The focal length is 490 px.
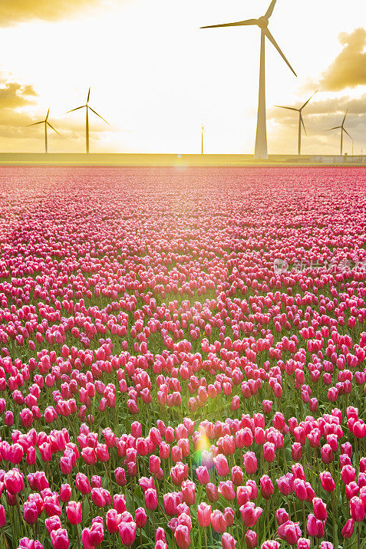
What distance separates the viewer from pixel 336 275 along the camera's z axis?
9.31 m

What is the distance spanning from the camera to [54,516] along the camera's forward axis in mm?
2656

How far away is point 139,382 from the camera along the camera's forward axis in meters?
4.72

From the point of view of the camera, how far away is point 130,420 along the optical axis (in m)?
5.15

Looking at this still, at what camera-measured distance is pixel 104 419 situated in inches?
205

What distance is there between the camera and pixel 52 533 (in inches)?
101

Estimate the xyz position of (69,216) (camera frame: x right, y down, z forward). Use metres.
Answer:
(-4.82, -2.46, 20.81)

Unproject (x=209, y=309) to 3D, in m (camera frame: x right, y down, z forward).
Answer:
(0.41, 0.55, 7.72)

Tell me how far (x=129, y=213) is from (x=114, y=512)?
1957 centimetres

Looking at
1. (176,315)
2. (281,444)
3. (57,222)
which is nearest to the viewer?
(281,444)

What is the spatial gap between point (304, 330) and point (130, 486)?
2998 mm

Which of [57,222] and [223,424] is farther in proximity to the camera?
[57,222]

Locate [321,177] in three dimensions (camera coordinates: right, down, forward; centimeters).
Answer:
(1328, -929, 4651)

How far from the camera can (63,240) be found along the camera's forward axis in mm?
14896

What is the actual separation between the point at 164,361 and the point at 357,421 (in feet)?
7.59

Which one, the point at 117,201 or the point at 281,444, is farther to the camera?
the point at 117,201

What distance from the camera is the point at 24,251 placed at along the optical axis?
13704 millimetres

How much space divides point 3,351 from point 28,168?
226 ft

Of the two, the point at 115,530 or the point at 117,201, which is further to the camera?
the point at 117,201

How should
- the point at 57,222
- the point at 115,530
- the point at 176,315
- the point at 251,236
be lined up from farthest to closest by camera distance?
the point at 57,222 → the point at 251,236 → the point at 176,315 → the point at 115,530

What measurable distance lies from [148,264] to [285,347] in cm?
557

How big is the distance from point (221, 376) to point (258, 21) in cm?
7380

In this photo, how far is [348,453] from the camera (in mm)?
3358
